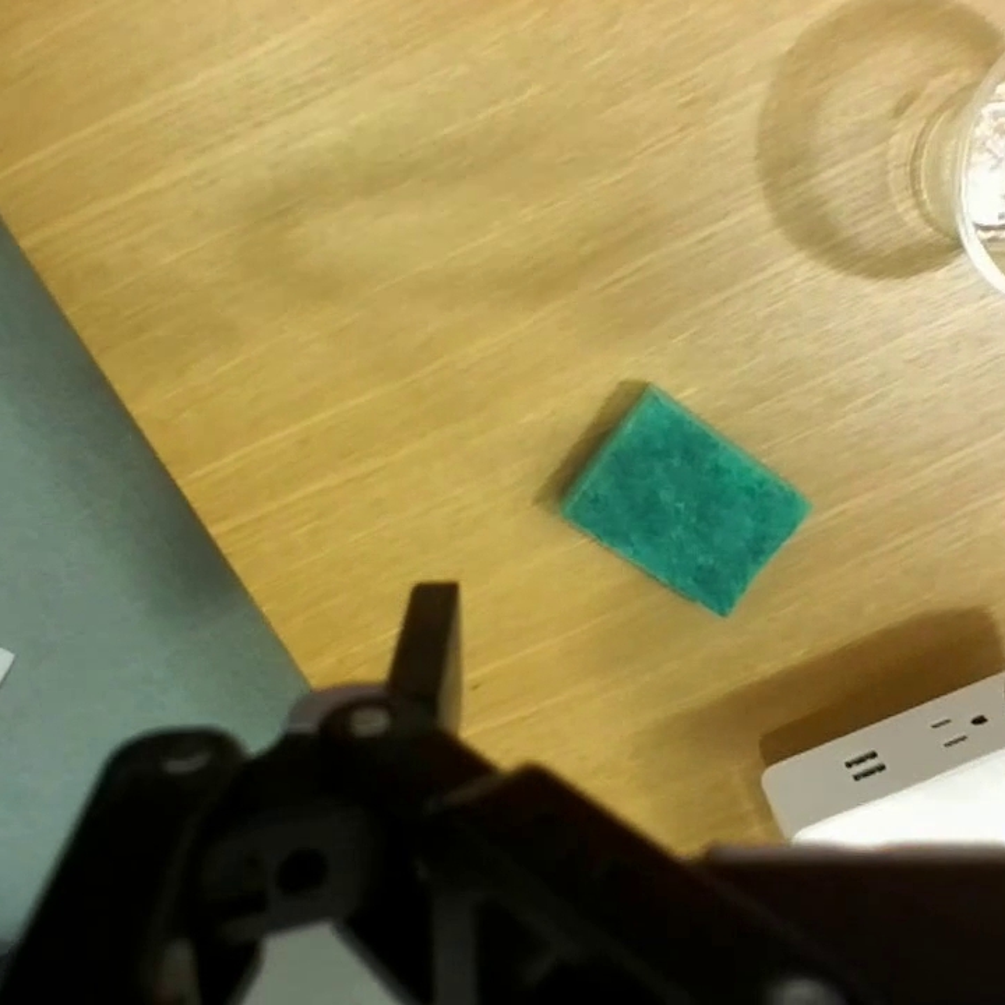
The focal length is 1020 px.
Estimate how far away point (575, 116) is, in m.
0.372
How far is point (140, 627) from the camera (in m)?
0.701
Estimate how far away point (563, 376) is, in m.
0.403
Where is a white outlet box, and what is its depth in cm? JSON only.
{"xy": [938, 786], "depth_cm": 38.6}
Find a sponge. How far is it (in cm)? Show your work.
Location: (687, 504)
Edge pixels: (630, 563), (723, 436)
Size in pixels = sqrt((723 - 630)**2 + (563 - 436)**2) = 157 px
Physical size ~ 6.2 cm
Depth = focal length * physical size / size in pixels = 1020 * 6.2 / 157 = 40.3 cm
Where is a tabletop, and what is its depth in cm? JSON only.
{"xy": [240, 321], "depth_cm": 38.7}
